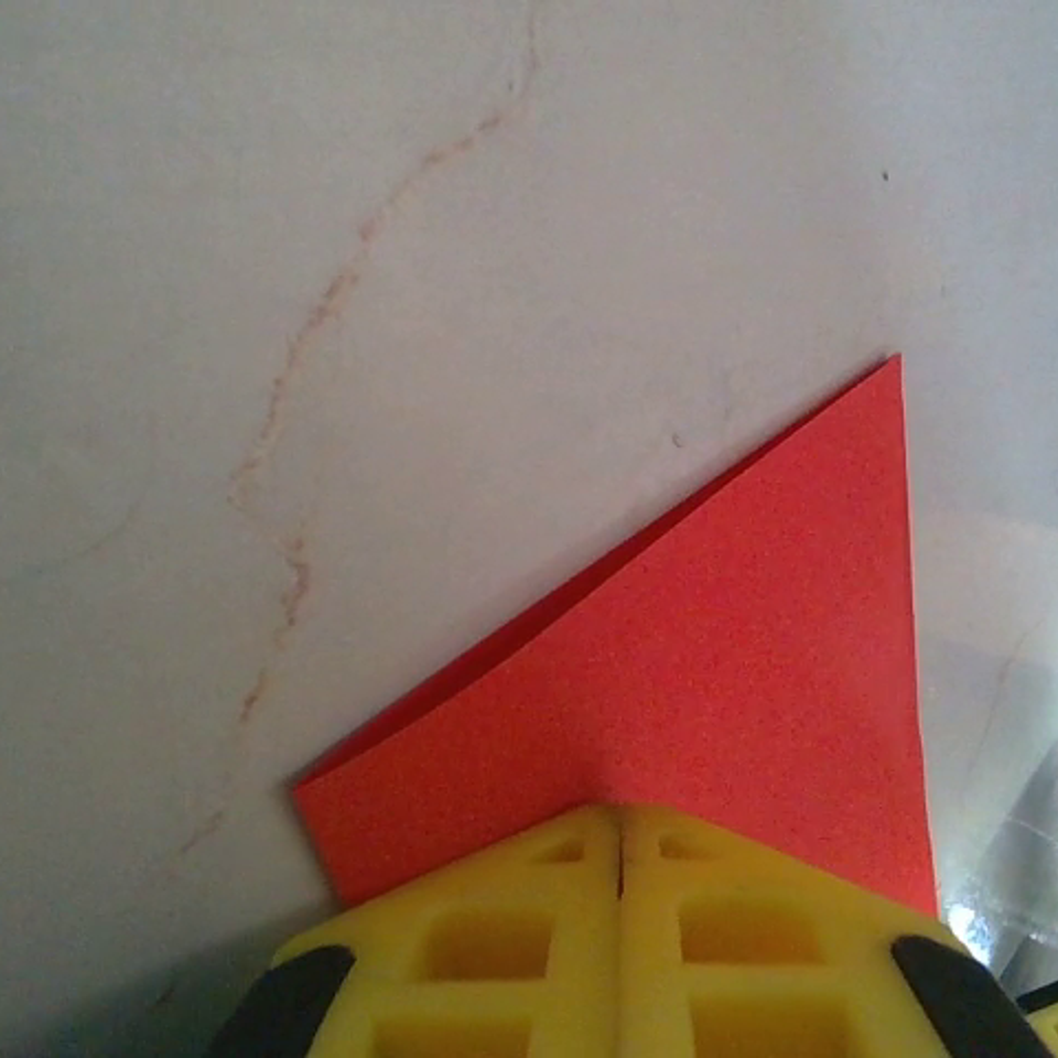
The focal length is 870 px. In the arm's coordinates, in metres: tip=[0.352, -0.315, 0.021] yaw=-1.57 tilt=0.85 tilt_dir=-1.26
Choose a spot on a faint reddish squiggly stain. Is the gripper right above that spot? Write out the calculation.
Faint reddish squiggly stain: pixel (296, 585)
Spot straight below the gripper: (603, 840)
Offset right in the picture ≈ -0.032 m
Offset up in the picture ≈ 0.037 m
Picture right, in the arm's axes = (cos(yaw), sin(yaw)) = (cos(-1.57), sin(-1.57)) = (0.001, -1.000)
Picture up, in the arm's axes = (-sin(yaw), cos(yaw)) = (1.000, 0.001)
Move = offset right × picture right + offset up × picture up = -0.032 × (0.001, -1.000) + 0.037 × (1.000, 0.001) = (0.037, 0.032) m
New position = tip + move = (0.352, -0.315) + (0.037, 0.032) = (0.389, -0.283) m
Length of the move = √(0.037² + 0.032²) = 0.049 m
Lined up (within 0.02 m)? 0.049 ≥ 0.02, so no
